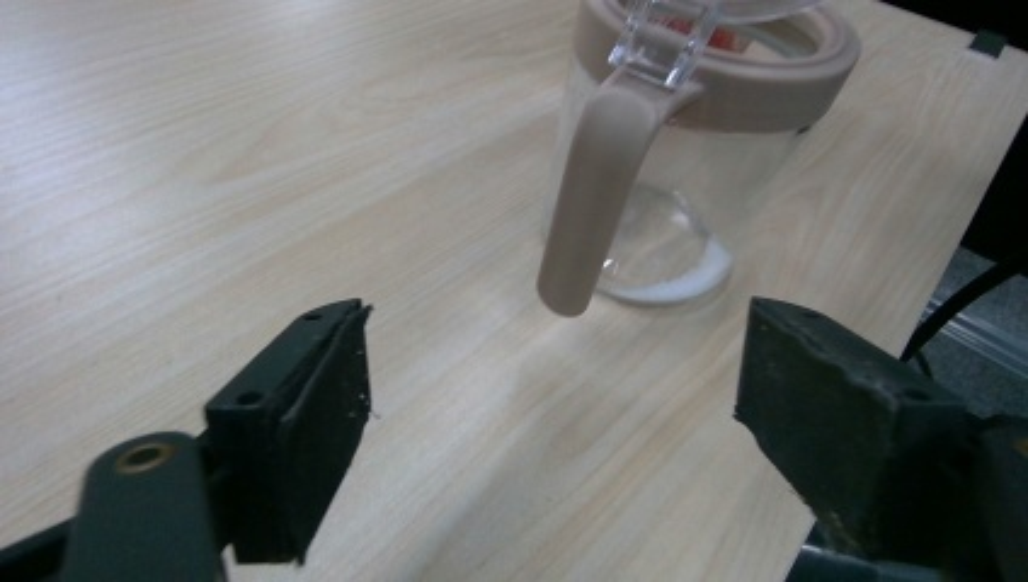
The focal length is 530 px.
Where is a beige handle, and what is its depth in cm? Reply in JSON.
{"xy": [629, 107], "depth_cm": 11.9}
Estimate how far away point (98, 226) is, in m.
0.188
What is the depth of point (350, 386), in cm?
8.9
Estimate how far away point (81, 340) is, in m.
0.160
